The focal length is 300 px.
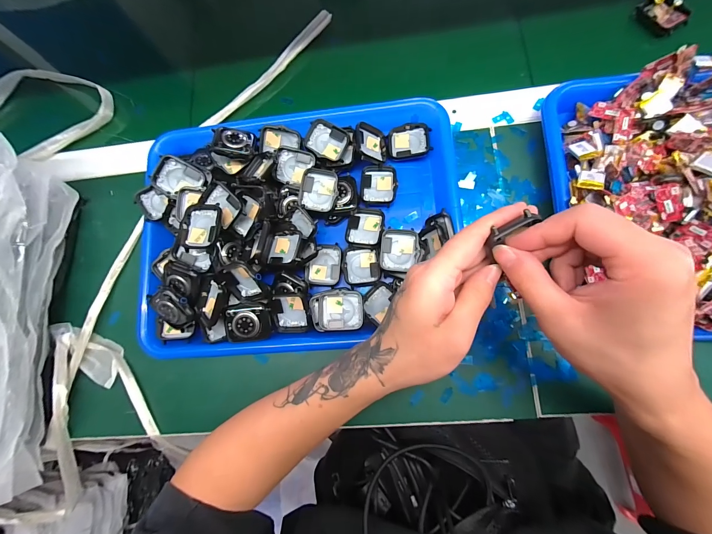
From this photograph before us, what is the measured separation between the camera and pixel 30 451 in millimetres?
304

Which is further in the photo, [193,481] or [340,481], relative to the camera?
[340,481]

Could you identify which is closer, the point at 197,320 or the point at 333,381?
the point at 333,381

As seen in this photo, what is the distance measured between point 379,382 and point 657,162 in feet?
1.021

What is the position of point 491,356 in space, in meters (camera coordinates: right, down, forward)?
(0.132, 0.088, 0.294)

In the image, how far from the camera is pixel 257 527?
0.983 ft

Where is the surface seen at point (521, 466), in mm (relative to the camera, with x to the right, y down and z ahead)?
(198, 238, 358)

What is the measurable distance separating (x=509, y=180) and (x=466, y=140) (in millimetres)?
64

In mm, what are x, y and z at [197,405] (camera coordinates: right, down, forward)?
(-198, 172, 374)

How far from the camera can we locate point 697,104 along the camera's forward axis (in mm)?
263

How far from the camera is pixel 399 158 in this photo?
1.078 feet

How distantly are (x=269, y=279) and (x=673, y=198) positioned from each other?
0.355 meters

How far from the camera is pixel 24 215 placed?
30.7 centimetres

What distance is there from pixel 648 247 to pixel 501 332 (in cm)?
16.6

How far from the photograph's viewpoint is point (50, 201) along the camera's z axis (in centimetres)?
32.9

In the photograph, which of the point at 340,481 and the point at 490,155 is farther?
the point at 340,481

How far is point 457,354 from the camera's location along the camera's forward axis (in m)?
0.191

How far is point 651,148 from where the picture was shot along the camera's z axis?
0.270m

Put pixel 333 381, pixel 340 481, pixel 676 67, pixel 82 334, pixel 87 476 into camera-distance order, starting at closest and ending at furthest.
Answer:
pixel 333 381
pixel 676 67
pixel 82 334
pixel 340 481
pixel 87 476

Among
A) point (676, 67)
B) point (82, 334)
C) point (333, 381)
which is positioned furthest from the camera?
point (82, 334)

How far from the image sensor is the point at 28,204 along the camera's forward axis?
0.310 metres

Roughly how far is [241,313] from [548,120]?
0.353 metres

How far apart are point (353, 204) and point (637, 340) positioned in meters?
0.240
